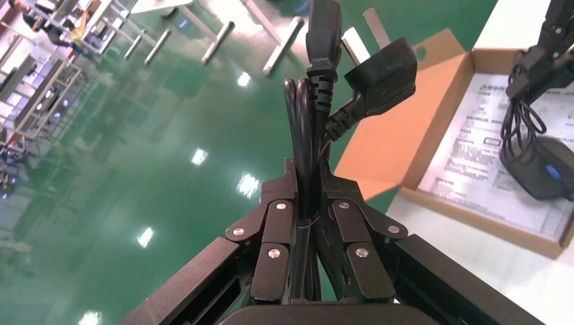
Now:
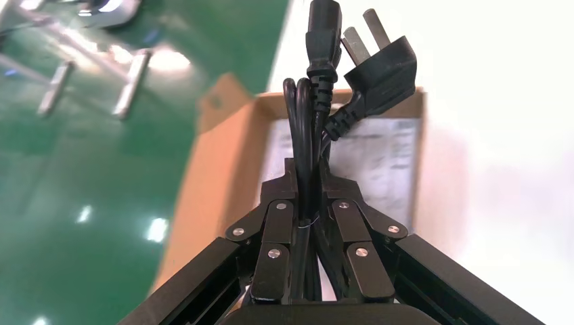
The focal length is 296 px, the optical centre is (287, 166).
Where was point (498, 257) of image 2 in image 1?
out of view
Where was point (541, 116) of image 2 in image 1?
out of view
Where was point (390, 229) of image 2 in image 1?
on the gripper
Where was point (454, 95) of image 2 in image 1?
out of view
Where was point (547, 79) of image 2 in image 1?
out of view
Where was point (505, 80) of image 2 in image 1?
out of view
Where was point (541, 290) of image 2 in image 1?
out of view
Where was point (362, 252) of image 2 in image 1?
on the gripper
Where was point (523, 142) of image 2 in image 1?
out of view
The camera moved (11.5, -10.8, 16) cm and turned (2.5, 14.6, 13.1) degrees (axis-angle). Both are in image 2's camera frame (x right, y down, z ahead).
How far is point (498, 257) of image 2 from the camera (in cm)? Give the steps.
Same point in image 1: out of view, so can't triangulate
Depth ≈ 24.2 cm
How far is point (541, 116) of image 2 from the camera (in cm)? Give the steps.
Same point in image 1: out of view, so can't triangulate
Depth ≈ 25.8 cm
